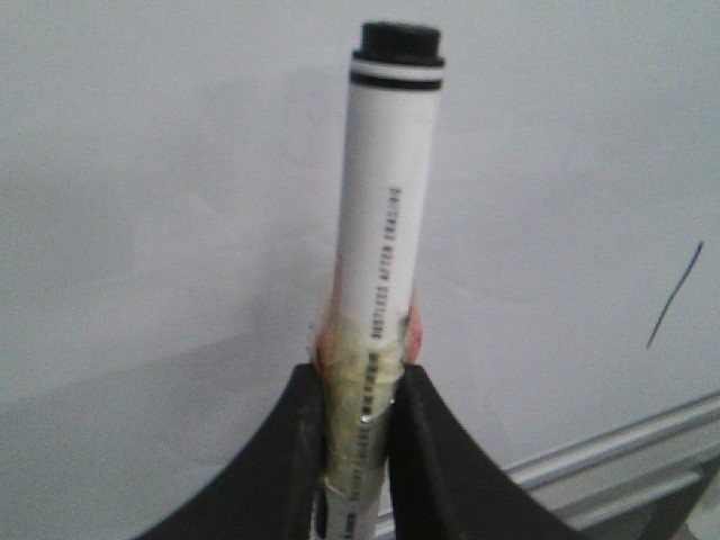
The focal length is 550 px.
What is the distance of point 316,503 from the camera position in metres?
0.100

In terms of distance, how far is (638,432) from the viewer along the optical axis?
28.7 cm

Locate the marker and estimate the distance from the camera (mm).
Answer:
[387,226], 81 mm

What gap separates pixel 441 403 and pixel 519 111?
81 mm

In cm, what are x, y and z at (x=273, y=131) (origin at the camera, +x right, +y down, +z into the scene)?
(-1.9, -2.6, 12.3)

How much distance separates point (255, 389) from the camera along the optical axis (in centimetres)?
17.2

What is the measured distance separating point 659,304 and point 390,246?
177 mm

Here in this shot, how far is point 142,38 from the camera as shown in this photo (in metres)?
0.104

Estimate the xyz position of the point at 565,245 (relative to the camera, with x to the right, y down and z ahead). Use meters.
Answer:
(0.066, -0.001, 0.179)

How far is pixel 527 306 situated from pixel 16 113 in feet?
0.514

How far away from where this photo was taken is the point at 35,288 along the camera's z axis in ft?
0.416

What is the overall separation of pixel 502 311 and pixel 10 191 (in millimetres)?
145

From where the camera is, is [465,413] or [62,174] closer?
[62,174]

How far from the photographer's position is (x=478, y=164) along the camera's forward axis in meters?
0.148

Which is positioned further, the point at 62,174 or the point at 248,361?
the point at 248,361

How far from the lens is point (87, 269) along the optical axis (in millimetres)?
128

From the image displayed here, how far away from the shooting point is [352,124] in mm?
78

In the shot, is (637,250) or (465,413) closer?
(637,250)
